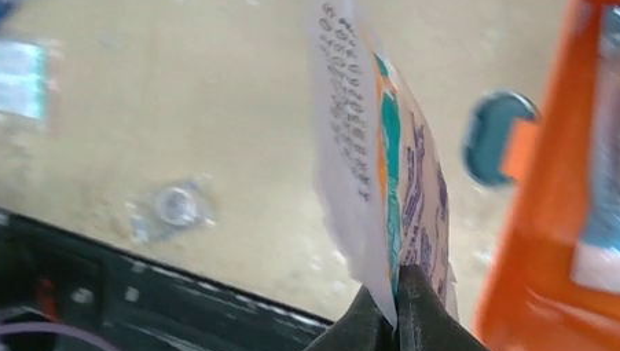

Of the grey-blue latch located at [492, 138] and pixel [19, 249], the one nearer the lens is the grey-blue latch located at [492, 138].
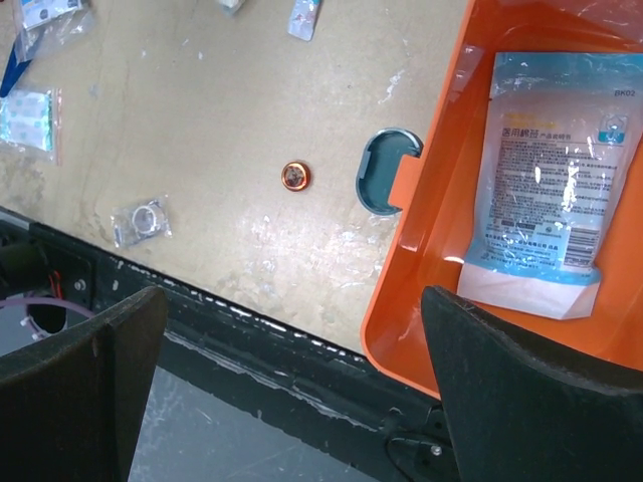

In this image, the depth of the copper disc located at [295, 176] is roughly thirty-nine centimetres.
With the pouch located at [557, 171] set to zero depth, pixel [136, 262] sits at twenty centimetres.
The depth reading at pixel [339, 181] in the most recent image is thirty-eight centimetres.
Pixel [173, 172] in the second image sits forty-five centimetres from the camera.
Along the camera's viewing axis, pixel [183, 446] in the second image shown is fifty-one centimetres out.
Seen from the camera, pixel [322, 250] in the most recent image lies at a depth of thirty-nine centimetres.
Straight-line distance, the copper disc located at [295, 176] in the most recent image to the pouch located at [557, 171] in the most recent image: twenty centimetres.
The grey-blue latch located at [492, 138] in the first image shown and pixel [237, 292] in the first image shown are thirty centimetres apart.
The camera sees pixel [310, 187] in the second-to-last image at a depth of forty-seven centimetres.
